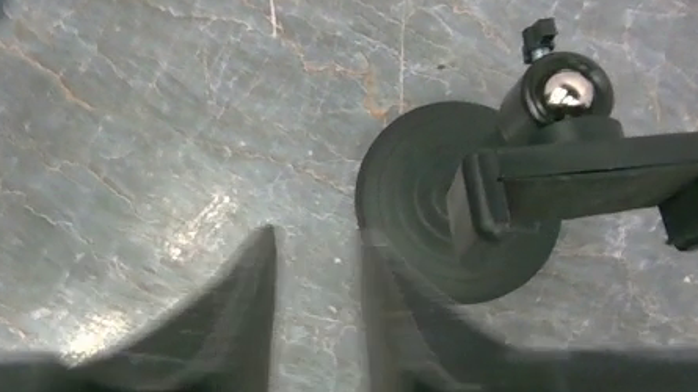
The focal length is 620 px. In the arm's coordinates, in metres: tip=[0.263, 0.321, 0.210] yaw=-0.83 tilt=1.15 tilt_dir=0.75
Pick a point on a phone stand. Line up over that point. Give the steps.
Phone stand: pixel (567, 180)
Going straight down, the gripper lands at: (332, 296)
Error right in the image ~ 0.063 m
Error up in the image ~ 0.016 m
Image right, in the arm's axes = (cos(yaw), sin(yaw)) = (cos(-0.83), sin(-0.83)) = (0.675, -0.738)
Image up, in the arm's axes = (-sin(yaw), cos(yaw)) = (0.738, 0.675)
Move = error right * image right + error up * image up = 0.063 * (0.675, -0.738) + 0.016 * (0.738, 0.675) = (0.054, -0.036) m
Goal = tip + move = (0.263, 0.321) + (0.054, -0.036) = (0.317, 0.285) m
Distance to move = sqrt(0.054**2 + (-0.036)**2) = 0.065 m
Lined up already (within 0.02 m)? 0.065 >= 0.02, so no
